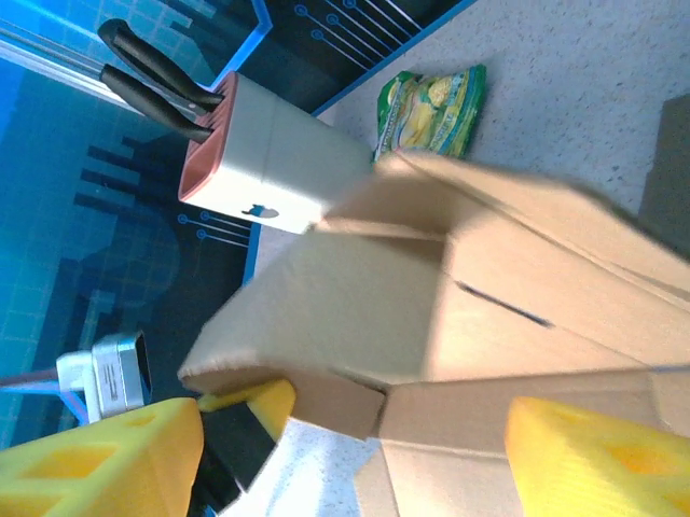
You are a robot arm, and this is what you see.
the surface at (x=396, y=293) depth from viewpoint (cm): 10.4
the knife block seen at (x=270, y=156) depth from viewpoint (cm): 45.5
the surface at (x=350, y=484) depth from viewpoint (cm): 45.0
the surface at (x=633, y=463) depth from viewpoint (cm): 7.2
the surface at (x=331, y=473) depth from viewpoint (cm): 47.9
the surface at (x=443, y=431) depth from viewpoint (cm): 25.7
